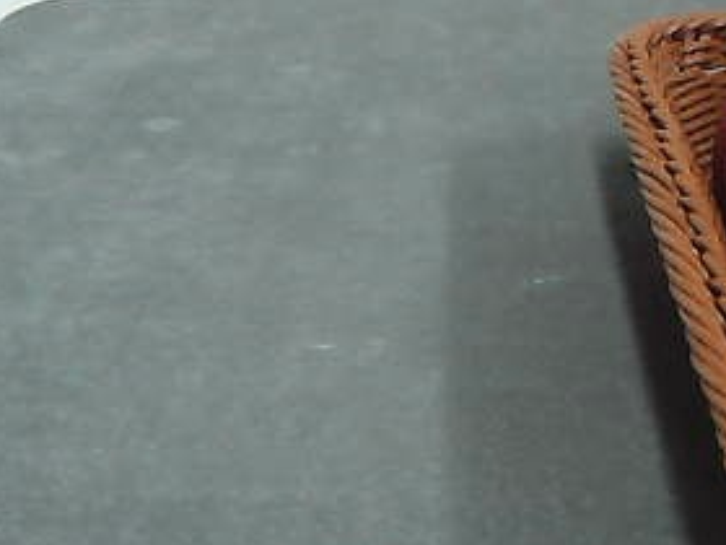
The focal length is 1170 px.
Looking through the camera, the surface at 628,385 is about 34.5 centimetres away.
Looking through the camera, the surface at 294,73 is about 59.5 centimetres away.
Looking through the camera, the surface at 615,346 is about 36.3 centimetres away.
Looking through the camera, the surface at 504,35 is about 62.7 centimetres away.
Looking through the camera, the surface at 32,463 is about 32.9 centimetres away.
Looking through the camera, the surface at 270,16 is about 68.4 centimetres away.
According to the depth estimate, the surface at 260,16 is 68.5 centimetres from the camera.
